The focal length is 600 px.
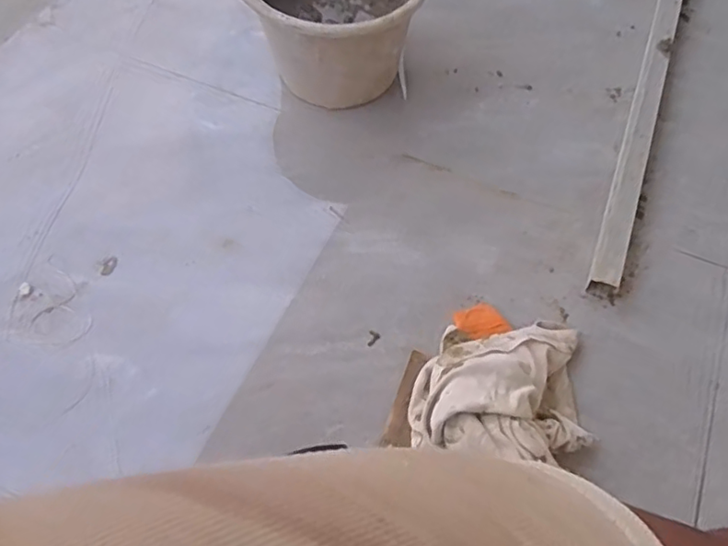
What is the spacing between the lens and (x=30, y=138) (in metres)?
0.935

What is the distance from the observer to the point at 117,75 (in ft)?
3.272

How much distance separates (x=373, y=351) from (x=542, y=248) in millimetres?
271

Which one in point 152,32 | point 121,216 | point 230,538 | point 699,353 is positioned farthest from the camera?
point 152,32

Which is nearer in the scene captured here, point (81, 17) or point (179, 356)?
point (179, 356)

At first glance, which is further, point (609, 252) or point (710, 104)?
point (710, 104)

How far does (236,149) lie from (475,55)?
0.436 m

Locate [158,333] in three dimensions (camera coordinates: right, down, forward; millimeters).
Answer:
(-252, 72, 767)

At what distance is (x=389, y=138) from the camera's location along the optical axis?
0.910 m

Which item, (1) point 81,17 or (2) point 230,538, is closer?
(2) point 230,538

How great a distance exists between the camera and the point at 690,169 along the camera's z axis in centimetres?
87.2

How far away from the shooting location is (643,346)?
743mm

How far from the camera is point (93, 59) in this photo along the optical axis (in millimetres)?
1015

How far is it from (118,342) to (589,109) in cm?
76.3

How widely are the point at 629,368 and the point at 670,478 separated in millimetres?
128

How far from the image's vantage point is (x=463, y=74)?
0.969m

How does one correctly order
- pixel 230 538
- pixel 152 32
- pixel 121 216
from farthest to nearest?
pixel 152 32 > pixel 121 216 > pixel 230 538

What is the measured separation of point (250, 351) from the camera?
76.1 cm

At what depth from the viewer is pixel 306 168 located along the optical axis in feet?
2.926

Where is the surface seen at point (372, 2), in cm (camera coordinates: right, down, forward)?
(1.3, -42.1, 89.4)

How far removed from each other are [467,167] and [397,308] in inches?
10.08

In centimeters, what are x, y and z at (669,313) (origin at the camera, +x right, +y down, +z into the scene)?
(39.1, 5.0, 75.2)

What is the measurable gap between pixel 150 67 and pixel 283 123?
0.277 metres
